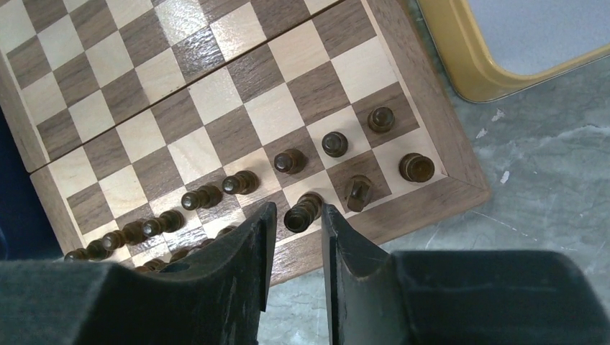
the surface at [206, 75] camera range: 204 millimeters
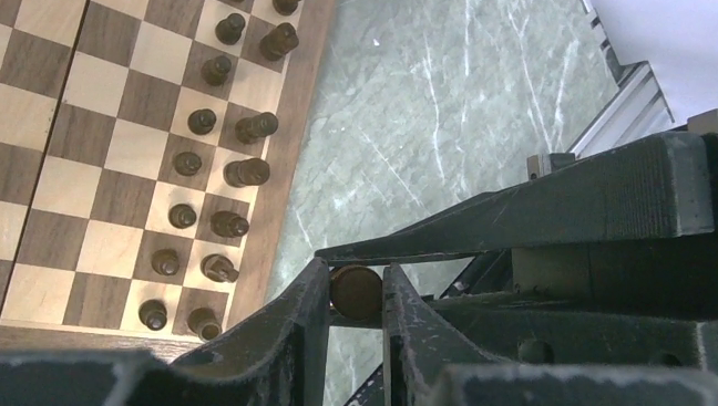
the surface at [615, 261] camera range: 128 millimeters
